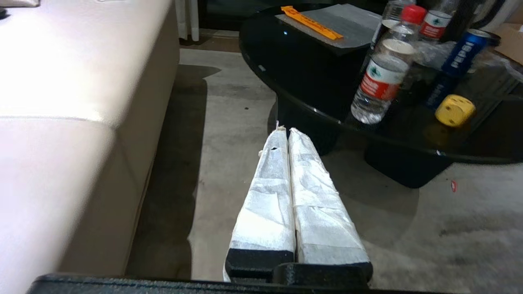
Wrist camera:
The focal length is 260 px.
Question: What's the minimum gripper opening that fits around the yellow die at (x=456, y=108)?
Options: 58 mm | 38 mm
Answer: 58 mm

Question: Work out which of the red cap and the yellow die at (x=456, y=108) is closer to the camera.
Options: the yellow die | the red cap
Answer: the red cap

Question: Taking depth into account, what's the distance between the yellow die at (x=456, y=108) and the red cap at (x=413, y=13)?
Options: 247 mm | 532 mm | 115 mm | 1144 mm
Answer: 247 mm

